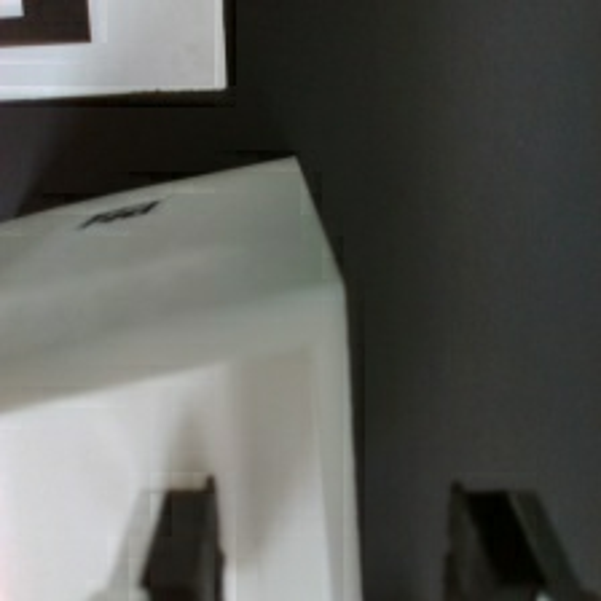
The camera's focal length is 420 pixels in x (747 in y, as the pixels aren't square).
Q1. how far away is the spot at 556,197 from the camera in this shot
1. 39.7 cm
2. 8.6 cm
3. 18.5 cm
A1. 3

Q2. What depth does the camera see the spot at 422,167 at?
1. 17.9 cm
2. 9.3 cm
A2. 1

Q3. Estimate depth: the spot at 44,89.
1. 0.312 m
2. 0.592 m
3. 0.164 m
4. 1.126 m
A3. 3

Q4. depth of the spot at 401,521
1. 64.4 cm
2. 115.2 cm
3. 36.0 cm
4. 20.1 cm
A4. 4

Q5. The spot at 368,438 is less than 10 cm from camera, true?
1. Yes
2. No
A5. 2

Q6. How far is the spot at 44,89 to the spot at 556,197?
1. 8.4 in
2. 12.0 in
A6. 1

